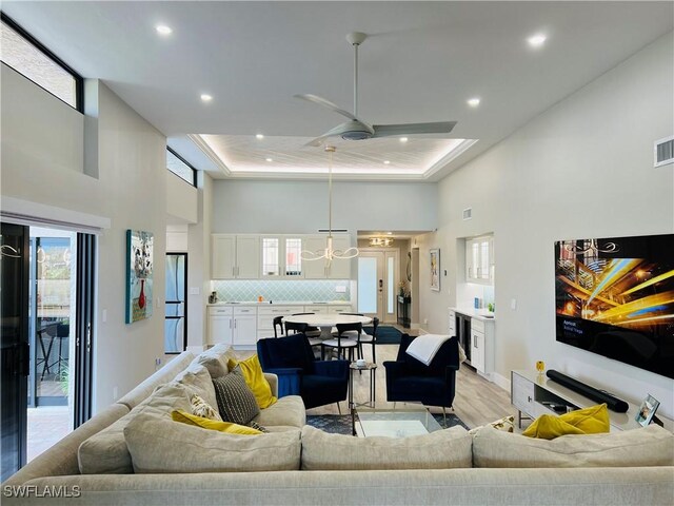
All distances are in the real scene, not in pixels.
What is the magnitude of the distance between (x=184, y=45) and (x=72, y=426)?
3511 millimetres

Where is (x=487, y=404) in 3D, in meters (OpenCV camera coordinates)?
(1.79, 1.80, 4.84)

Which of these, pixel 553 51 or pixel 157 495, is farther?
pixel 553 51

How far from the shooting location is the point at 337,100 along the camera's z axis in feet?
13.8

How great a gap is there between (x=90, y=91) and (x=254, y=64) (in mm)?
1670

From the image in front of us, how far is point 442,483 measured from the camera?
62.2 inches

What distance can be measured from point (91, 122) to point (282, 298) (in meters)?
5.31

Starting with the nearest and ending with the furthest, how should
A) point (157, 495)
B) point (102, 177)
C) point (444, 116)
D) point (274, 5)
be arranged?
point (157, 495)
point (274, 5)
point (102, 177)
point (444, 116)

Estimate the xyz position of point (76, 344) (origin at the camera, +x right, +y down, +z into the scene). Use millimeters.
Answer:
(-2412, 843, 3758)

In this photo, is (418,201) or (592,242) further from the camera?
(418,201)

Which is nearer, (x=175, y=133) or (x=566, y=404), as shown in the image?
(x=566, y=404)

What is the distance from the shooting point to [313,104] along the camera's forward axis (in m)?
4.33

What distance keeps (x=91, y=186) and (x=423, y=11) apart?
320 cm

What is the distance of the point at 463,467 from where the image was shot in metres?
1.71

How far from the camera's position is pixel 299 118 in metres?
4.76

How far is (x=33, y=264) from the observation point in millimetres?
3270

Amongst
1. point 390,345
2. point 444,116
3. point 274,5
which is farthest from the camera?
point 390,345

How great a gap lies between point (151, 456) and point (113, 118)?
12.1 feet

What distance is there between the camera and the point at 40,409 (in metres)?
3.54

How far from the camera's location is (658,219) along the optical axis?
299cm

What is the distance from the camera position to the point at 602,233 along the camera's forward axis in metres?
3.58

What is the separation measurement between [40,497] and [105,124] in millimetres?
3512

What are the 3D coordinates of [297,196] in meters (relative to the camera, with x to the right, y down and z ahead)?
(-0.83, -1.18, 8.54)
